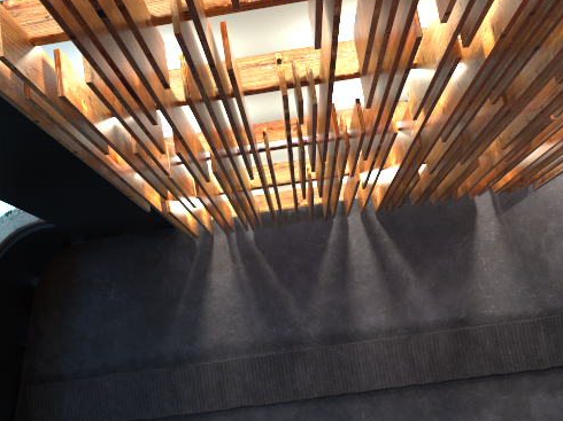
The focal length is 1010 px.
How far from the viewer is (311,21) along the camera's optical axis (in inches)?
149

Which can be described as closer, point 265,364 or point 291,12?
point 291,12

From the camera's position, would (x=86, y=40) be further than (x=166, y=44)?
No

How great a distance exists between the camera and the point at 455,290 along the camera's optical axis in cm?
992

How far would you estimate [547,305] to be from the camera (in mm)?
9886

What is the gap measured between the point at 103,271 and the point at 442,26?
6427 millimetres

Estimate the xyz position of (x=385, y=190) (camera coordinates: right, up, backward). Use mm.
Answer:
(846, 172, -8495)

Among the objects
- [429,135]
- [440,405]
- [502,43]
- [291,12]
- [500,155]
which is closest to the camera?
[502,43]

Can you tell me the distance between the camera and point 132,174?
6.56 m

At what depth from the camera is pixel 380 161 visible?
705 centimetres

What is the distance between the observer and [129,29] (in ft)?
12.0

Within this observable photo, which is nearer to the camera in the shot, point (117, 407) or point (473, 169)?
point (473, 169)

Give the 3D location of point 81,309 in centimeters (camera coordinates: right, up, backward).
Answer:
(-198, -98, -999)

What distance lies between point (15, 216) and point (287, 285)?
112 inches

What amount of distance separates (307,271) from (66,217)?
2.77 m

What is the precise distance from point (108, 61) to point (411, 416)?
270 inches

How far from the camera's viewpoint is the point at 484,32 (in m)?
4.42

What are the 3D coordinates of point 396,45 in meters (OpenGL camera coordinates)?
(0.47, 0.67, -4.13)

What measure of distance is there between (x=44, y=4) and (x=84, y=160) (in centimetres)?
247

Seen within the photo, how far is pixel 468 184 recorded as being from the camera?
9.07 metres

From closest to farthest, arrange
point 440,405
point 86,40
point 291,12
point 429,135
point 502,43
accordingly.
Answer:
point 86,40
point 502,43
point 291,12
point 429,135
point 440,405

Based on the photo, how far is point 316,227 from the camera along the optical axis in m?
10.0

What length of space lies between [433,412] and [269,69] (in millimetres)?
5497
